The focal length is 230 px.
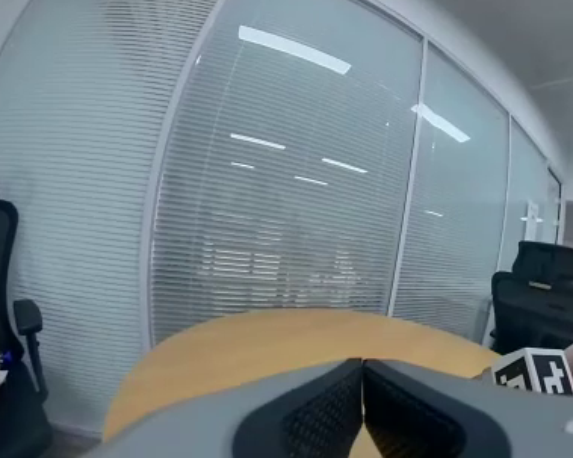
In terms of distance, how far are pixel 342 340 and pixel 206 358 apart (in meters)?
0.39

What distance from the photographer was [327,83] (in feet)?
3.24

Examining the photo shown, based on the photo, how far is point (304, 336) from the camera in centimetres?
66.2

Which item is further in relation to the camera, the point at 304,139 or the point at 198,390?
the point at 304,139

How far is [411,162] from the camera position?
108.1 cm

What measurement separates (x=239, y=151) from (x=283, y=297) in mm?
623

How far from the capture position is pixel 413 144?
108.3 centimetres

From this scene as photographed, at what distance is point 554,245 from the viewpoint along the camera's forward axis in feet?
1.56

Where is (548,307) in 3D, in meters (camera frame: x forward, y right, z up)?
(0.468, 0.979, -0.299)

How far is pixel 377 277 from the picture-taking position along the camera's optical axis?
3.479 feet

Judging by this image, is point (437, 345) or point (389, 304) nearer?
point (437, 345)

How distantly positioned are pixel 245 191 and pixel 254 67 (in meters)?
0.55

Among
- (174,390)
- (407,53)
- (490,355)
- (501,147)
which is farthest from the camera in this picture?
(501,147)

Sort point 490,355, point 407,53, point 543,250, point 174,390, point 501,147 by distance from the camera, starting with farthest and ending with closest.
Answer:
point 501,147 > point 407,53 > point 543,250 > point 490,355 > point 174,390

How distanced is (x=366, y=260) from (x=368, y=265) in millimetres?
26

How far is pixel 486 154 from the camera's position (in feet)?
4.03

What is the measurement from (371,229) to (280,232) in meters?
0.44

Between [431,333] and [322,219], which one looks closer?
[431,333]

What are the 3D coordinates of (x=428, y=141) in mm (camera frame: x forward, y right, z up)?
(1100, 779, 532)

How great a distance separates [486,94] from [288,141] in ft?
5.62

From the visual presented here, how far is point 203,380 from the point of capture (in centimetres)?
41.5

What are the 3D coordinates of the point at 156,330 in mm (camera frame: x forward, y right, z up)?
(883, -549, -391)

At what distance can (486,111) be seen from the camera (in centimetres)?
123.1
